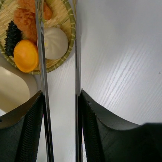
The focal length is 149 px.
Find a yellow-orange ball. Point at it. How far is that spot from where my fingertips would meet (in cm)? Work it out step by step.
Where the fingertips would meet: at (61, 92), depth: about 14.9 cm
Yellow-orange ball: at (25, 55), depth: about 28.8 cm
Ahead = object depth - fingertip depth = 28.8 - 14.9 = 13.9 cm
Right of the fingertips: about -7.3 cm
Down from the fingertips: about -5.3 cm
Distance = sqrt(ahead^2 + right^2 + down^2) = sqrt(13.9^2 + (-7.3)^2 + (-5.3)^2) = 16.6 cm
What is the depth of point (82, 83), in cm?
30.9
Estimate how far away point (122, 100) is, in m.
0.294
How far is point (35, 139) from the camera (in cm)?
9.4
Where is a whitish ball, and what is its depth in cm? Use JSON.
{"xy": [57, 43], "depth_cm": 25.5}
